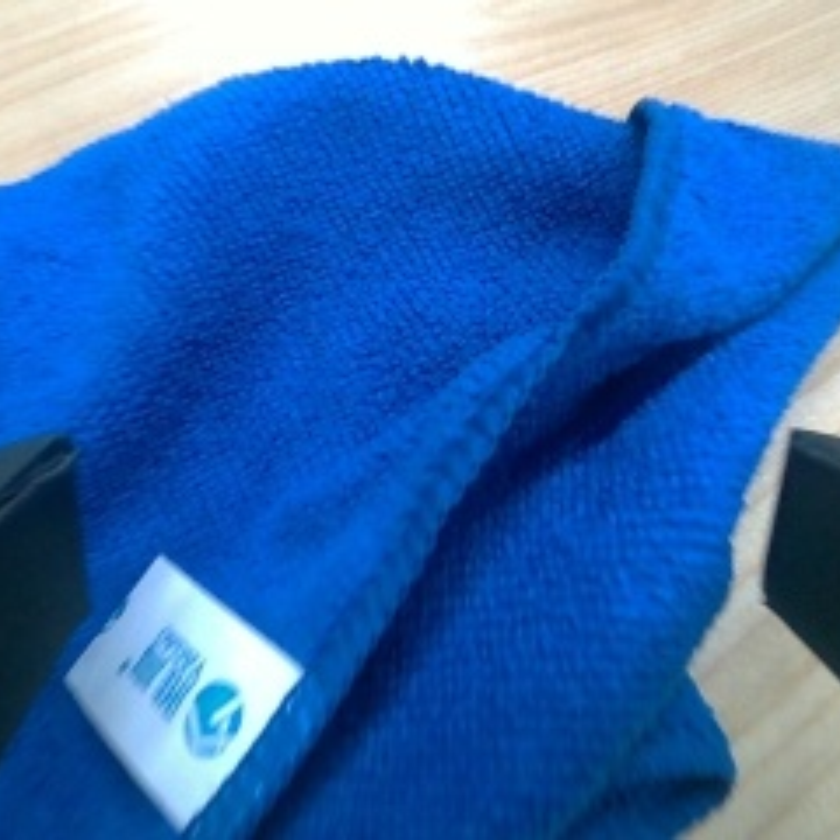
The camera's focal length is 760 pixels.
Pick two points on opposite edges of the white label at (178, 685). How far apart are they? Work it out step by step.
True size ≈ 1.9 cm
Opposite edges: (120, 759), (236, 614)
Size in pixels = √((236 − 120)² + (759 − 614)²) = 186 px
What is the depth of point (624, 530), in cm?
8.0
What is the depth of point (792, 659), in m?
0.115
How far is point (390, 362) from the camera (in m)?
0.106
